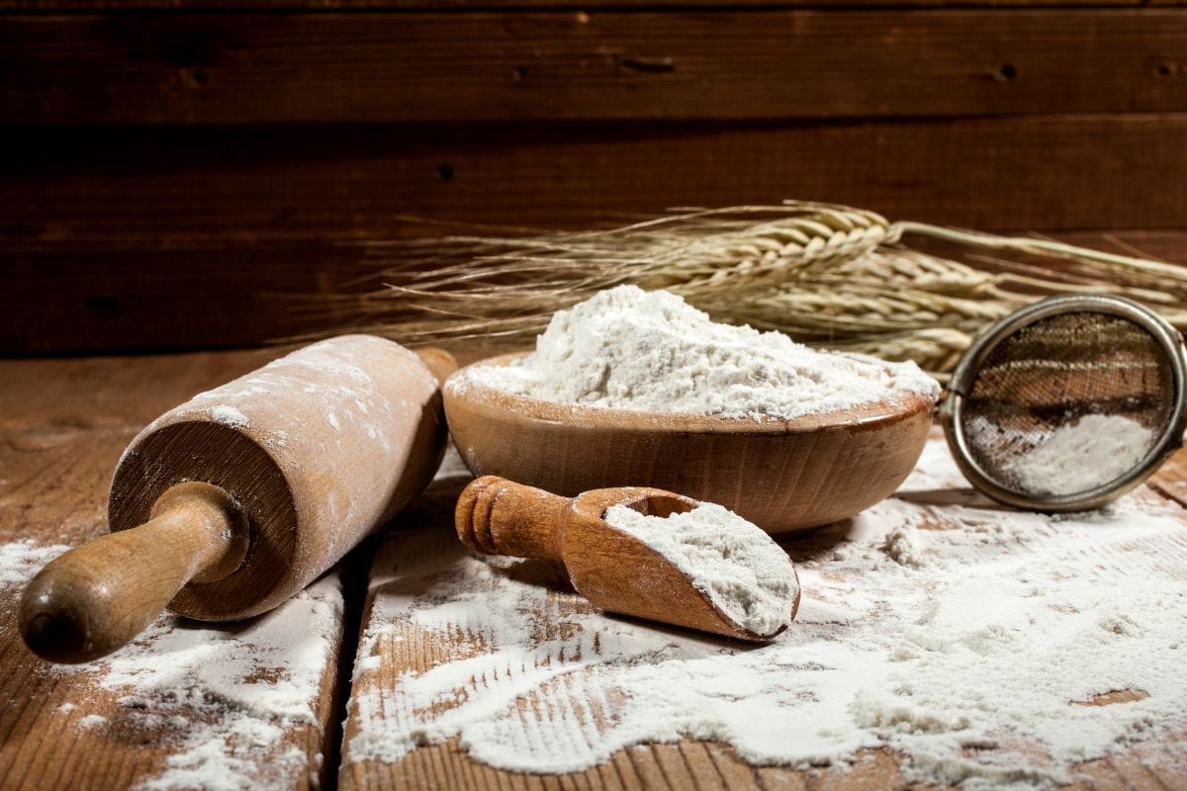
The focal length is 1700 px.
Prompt: camera to the bowl of flour at x=693, y=414 distance pls
Response: roughly 26.7 inches

Prompt: camera to the wooden bowl at x=696, y=451 distance pls
Response: roughly 26.5 inches

Prompt: camera to the spot at x=384, y=660 distance pls
Response: roughly 24.1 inches

Prompt: camera to the rolling pin at x=245, y=494 distance pls
Response: roughly 24.6 inches

Prompt: camera to the spot at x=1109, y=502 distance pls
Response: roughly 29.9 inches

Prompt: camera to the spot at x=1133, y=381 distance pls
Response: roughly 30.8 inches

Prompt: Find the distance between the spot at x=1065, y=429 and the camera.
Response: roughly 31.3 inches

Prompt: How far is the wooden bowl at x=696, y=451 away from the rolling pin at x=245, y=494?
Response: roughly 6.9 inches

